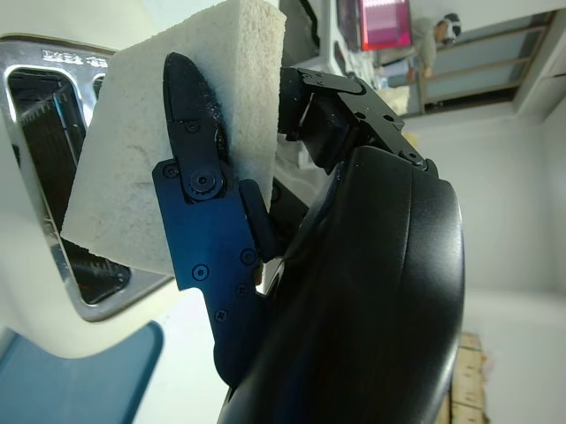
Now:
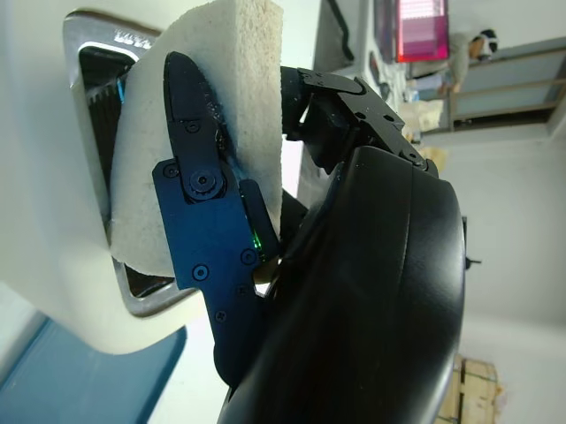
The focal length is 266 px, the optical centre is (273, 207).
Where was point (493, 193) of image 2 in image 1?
[465, 172]
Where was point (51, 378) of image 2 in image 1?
[28, 390]
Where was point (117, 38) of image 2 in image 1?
[46, 57]
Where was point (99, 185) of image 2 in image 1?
[39, 201]
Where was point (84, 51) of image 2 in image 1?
[13, 73]
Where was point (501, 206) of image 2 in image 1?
[474, 184]
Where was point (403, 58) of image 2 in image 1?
[368, 46]
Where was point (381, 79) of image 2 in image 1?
[348, 69]
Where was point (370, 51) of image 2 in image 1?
[335, 41]
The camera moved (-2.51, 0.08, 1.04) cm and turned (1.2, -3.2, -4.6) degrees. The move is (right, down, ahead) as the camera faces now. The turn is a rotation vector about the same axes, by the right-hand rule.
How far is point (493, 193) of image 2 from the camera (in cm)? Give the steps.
Same point in image 1: (465, 172)
Lens distortion: small
With the camera's turn undone = (465, 172) rotated by (-1.2, 3.2, 4.6) degrees = (490, 193)
Shift in x = 490 - 493 = -3 px, too small to triangulate
Depth by eye ~ 355.1 cm
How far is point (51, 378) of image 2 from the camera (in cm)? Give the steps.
Same point in image 1: (28, 390)
Lens distortion: too large to triangulate
Depth by eye ~ 23.4 cm
